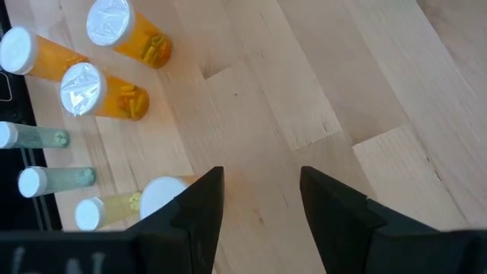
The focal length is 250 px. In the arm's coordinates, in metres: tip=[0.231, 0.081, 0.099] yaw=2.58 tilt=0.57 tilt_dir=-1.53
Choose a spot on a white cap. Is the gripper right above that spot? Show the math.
White cap: pixel (19, 46)
Spot straight below the gripper: (298, 172)
Error right in the image ≈ -0.244 m
Error up in the image ≈ 0.116 m
Image right, in the arm's axes = (cos(yaw), sin(yaw)) = (cos(2.58), sin(2.58)) = (-0.846, 0.533)
Image up, in the arm's axes = (-sin(yaw), cos(yaw)) = (-0.533, -0.846)
Move = error right × image right + error up × image up = -0.244 × (-0.846, 0.533) + 0.116 × (-0.533, -0.846) = (0.145, -0.228) m
Target = tip + move = (0.231, 0.081) + (0.145, -0.228) = (0.376, -0.147) m
Distance to move = √(0.145² + (-0.228)²) = 0.270 m
Lined up (within 0.02 m)? 0.270 ≥ 0.02, so no
